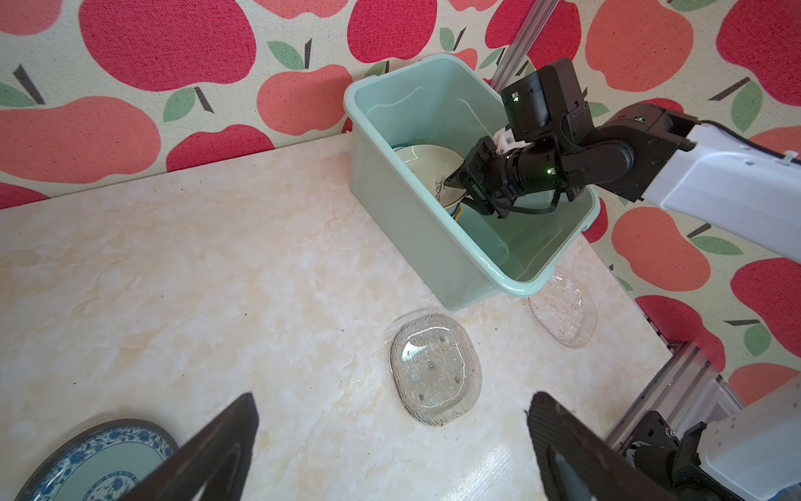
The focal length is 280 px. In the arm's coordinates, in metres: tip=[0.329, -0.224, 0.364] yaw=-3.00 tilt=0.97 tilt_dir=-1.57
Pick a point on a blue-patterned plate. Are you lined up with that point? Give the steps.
Blue-patterned plate: at (104, 461)
Going straight down, the gripper lands at: (337, 407)
Offset right in the picture ~ -0.258 m
Offset up in the picture ~ -0.050 m
Picture right, in the arm's axes = (cos(yaw), sin(yaw)) = (cos(-3.00), sin(-3.00)) = (-0.990, -0.141)
Picture up, in the arm's axes = (-sin(yaw), cos(yaw)) = (0.141, -0.990)
Move = offset right * picture right + offset up * picture up = -0.258 * (-0.990, -0.141) + (-0.050) * (0.141, -0.990) = (0.248, 0.086) m
Goal = tip + move = (0.329, -0.224) + (0.248, 0.086) = (0.577, -0.138) m
Distance to move = sqrt(0.248**2 + 0.086**2) = 0.262 m
Lined up (within 0.02 m)? 0.262 >= 0.02, so no
